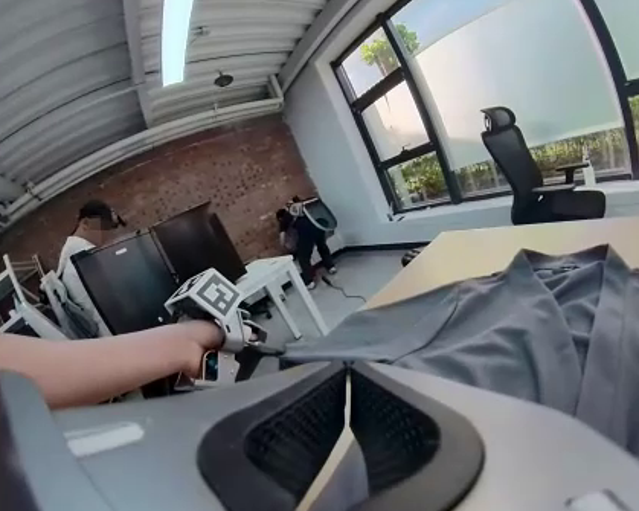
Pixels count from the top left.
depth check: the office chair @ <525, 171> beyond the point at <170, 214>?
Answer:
No.
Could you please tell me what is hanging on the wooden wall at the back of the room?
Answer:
The back wall is brick, not wooden.
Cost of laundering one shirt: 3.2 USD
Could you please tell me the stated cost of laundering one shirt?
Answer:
3.2 USD
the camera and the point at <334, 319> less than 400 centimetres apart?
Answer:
Yes.
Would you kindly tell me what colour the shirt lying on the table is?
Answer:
The shirt is grey.
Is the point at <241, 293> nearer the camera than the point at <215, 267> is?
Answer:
Yes.
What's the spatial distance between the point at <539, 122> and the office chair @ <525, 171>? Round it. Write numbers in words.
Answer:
Sixty-nine centimetres.
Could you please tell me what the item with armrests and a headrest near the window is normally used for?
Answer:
It is normally used for sitting on, such as when working at a desk.
